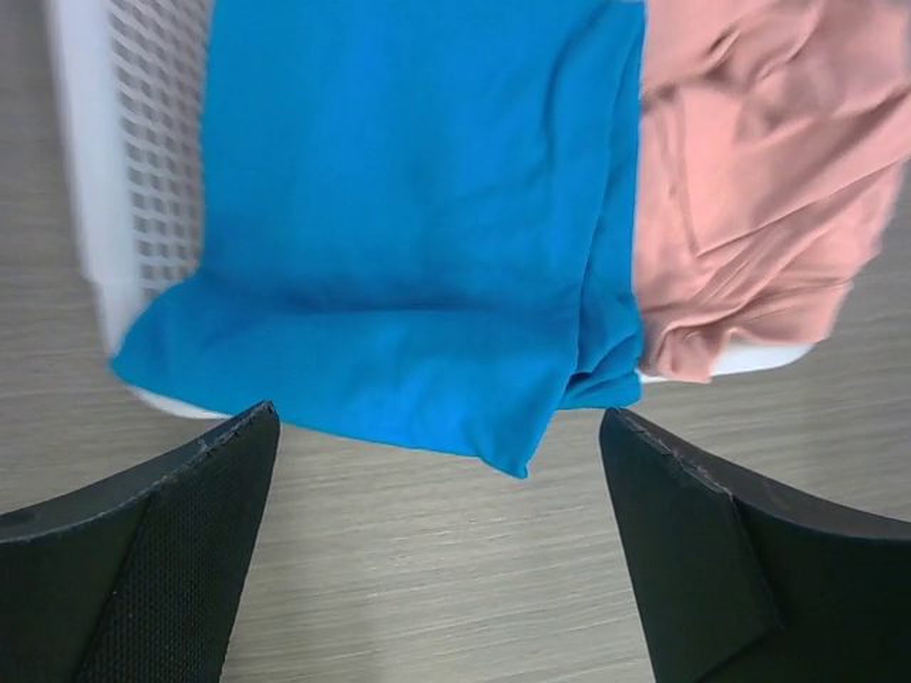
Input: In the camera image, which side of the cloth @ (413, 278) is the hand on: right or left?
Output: Right.
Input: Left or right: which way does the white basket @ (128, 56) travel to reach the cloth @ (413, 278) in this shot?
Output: Right.
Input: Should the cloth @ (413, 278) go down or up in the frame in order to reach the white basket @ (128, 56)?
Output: Up.
